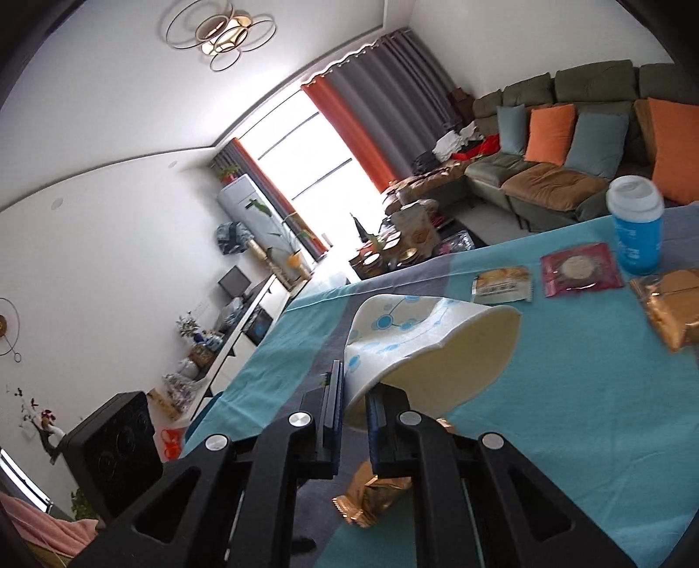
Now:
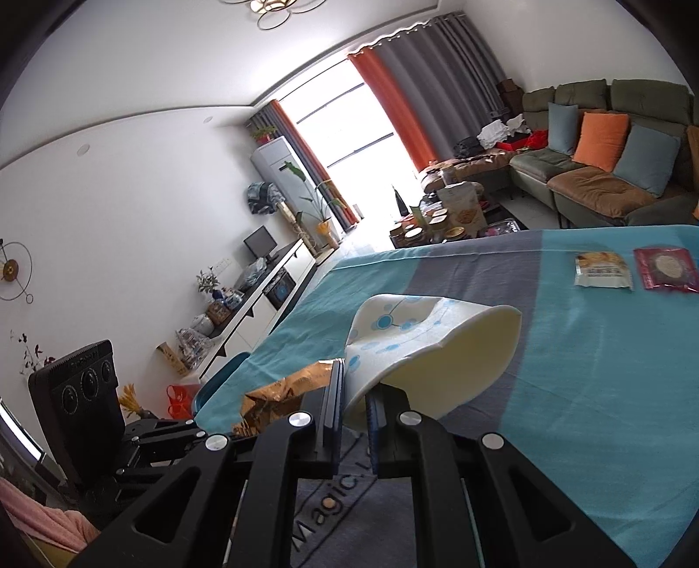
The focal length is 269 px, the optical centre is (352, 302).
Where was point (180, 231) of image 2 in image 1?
[156, 279]
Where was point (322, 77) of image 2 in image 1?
[278, 111]
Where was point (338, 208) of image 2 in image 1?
[307, 239]
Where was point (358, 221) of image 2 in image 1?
[328, 249]
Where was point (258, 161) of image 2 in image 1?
[225, 201]
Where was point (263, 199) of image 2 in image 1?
[232, 239]
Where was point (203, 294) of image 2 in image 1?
[184, 339]
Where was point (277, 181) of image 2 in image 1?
[245, 220]
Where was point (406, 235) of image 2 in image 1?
[365, 262]
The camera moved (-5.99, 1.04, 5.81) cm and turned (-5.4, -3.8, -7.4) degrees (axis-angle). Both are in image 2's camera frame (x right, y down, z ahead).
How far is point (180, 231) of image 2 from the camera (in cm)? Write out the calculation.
Match in image 1: (156, 279)
Lens distortion: too large to triangulate
Depth ≈ 185.1 cm
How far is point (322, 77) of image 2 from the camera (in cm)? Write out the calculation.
Match in image 1: (278, 111)
Lens distortion: too large to triangulate
Depth ≈ 252.1 cm
